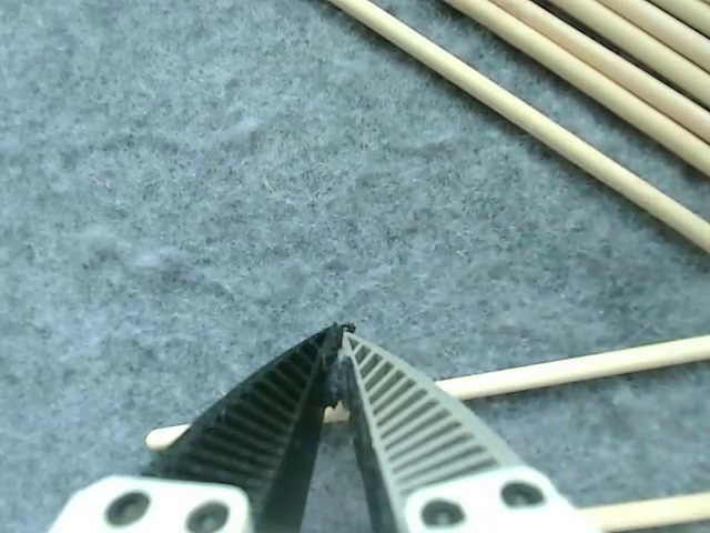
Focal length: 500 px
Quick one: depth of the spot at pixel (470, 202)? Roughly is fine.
The depth of the spot at pixel (470, 202) is 13 centimeters.

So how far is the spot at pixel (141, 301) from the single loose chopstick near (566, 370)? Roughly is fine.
The distance from the spot at pixel (141, 301) to the single loose chopstick near (566, 370) is 11 centimeters.

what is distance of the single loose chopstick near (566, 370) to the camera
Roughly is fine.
From the viewpoint of this photo, the single loose chopstick near (566, 370) is 12 centimeters away.

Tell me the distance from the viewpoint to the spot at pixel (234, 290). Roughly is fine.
From the lens, the spot at pixel (234, 290) is about 14 centimeters away.

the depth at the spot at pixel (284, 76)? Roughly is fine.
The image puts the spot at pixel (284, 76) at a depth of 14 centimeters.

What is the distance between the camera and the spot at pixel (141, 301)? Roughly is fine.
The estimated depth of the spot at pixel (141, 301) from the camera is 14 centimeters.

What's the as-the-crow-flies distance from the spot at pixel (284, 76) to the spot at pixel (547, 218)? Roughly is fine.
The estimated distance from the spot at pixel (547, 218) to the spot at pixel (284, 76) is 8 centimeters.

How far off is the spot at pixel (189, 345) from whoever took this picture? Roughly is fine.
The spot at pixel (189, 345) lies at roughly 14 centimeters from the camera.

